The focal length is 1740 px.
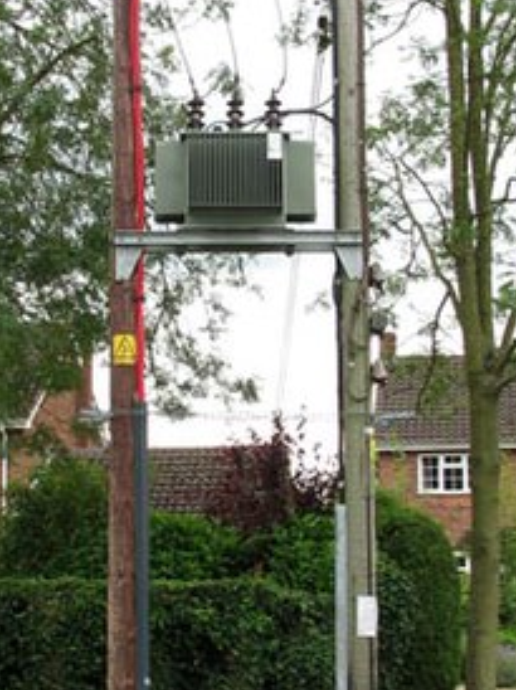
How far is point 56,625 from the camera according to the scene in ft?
52.6

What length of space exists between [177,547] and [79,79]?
5.03m

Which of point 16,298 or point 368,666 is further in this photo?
point 16,298

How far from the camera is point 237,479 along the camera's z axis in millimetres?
18826

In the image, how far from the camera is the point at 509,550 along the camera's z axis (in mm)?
42641

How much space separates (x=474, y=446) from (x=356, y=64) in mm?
4409

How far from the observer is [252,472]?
1874cm

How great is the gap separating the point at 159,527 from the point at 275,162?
494 cm

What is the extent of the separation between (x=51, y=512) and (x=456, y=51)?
6491 mm

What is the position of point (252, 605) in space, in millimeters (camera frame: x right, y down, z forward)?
(-47, 2354, 15782)

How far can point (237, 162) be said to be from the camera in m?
14.7

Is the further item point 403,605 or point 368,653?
point 403,605

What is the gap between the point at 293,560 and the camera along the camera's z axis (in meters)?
17.6

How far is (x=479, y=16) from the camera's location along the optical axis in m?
17.3

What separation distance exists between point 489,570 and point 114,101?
6.23 metres

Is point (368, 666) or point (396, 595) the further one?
point (396, 595)

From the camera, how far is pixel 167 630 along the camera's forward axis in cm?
1573

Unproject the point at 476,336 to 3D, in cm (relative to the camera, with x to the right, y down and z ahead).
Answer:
(225, -9, 1803)

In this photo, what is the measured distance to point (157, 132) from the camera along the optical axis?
18206mm

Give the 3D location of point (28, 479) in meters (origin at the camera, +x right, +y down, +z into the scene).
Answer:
(-2.59, 1.53, 19.67)

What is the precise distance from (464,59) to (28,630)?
7.18 metres
